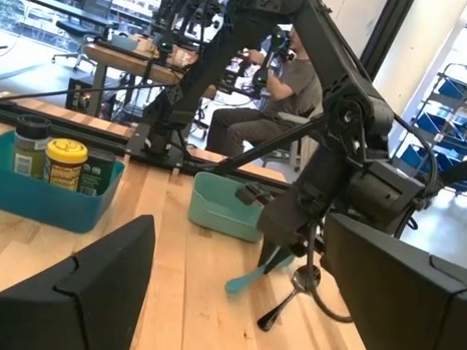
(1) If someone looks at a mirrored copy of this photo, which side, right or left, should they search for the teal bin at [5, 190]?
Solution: right
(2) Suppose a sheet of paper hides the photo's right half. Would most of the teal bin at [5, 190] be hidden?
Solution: no
